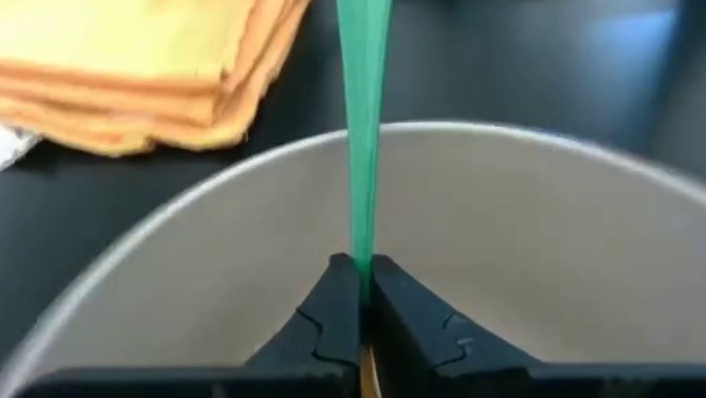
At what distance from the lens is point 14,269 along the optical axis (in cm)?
17.1

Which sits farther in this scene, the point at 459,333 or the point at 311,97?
the point at 311,97

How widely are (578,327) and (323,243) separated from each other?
7.6cm

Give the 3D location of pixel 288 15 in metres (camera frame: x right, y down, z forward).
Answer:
(-0.043, -0.120, 0.287)

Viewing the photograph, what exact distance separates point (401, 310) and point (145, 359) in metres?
0.069

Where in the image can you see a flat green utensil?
[364,90]

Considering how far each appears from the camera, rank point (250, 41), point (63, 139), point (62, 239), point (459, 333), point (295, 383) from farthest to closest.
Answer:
1. point (250, 41)
2. point (63, 139)
3. point (62, 239)
4. point (459, 333)
5. point (295, 383)

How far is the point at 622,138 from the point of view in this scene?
218mm

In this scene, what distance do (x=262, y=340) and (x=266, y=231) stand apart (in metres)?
0.036

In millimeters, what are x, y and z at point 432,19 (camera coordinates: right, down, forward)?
(52, -119, 297)

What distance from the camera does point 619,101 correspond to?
237mm

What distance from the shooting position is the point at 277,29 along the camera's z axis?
274 millimetres

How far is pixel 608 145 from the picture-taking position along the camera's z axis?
0.705ft

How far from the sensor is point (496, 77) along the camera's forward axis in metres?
0.253

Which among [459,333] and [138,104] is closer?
[459,333]

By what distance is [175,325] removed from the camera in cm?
11.2

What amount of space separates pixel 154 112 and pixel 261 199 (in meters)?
0.132

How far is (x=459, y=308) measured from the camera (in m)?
0.136
